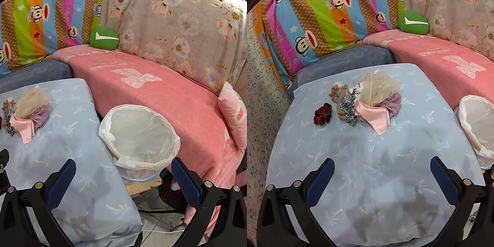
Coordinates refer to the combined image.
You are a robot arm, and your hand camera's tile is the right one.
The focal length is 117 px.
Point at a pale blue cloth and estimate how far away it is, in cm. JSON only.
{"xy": [361, 152], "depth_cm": 27.4}
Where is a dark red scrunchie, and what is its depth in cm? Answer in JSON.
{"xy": [323, 116], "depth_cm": 33.0}
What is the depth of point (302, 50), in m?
0.62
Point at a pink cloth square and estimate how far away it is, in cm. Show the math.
Location: (375, 118)
Opposite edges: (355, 114), (389, 124)
Apparent size = √((389 − 355)² + (124 − 114)²) = 35 px
Physical size ≈ 9.4 cm
Distance from the camera = focal length × physical size ÷ apparent size = 117 × 9.4 ÷ 35 = 31.4 cm
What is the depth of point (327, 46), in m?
0.74
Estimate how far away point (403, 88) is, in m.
0.41
